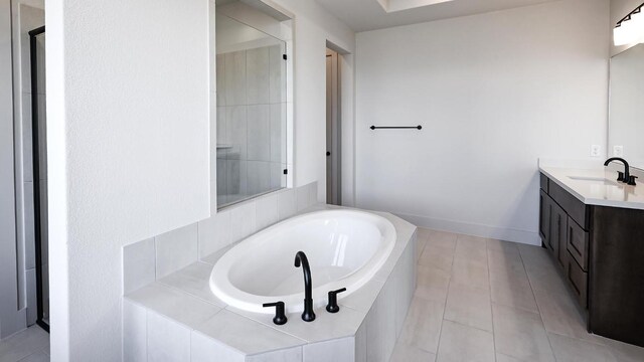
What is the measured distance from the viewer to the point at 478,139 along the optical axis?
344 cm

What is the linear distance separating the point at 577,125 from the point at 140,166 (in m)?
3.51

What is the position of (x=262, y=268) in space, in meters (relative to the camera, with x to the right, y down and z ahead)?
(-0.35, 0.52, 1.94)

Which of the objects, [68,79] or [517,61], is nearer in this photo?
[68,79]

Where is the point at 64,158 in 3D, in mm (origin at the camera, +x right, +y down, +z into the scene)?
(-907, -80, 1162)

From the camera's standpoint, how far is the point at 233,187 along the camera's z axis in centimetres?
218

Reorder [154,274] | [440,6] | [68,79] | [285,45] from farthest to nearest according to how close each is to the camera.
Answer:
[440,6] > [285,45] > [154,274] > [68,79]

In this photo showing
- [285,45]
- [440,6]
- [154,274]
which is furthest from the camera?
[440,6]

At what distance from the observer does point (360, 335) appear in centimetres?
120

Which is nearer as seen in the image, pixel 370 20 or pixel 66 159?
pixel 66 159

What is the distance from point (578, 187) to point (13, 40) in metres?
3.34

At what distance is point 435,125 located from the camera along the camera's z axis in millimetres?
3641

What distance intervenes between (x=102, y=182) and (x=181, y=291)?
55 cm

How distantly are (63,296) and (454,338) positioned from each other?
1851mm

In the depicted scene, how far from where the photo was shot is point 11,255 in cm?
177

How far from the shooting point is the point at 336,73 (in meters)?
4.14

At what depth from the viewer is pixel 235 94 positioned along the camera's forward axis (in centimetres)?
227

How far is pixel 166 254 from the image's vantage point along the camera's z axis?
1.56m

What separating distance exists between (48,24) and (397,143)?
3289 mm

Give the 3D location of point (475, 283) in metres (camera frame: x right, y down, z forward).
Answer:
(1.16, 0.77, 2.49)

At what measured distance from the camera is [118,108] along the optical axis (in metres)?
1.32

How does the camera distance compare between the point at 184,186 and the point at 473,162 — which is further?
the point at 473,162

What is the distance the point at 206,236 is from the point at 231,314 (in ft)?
2.15
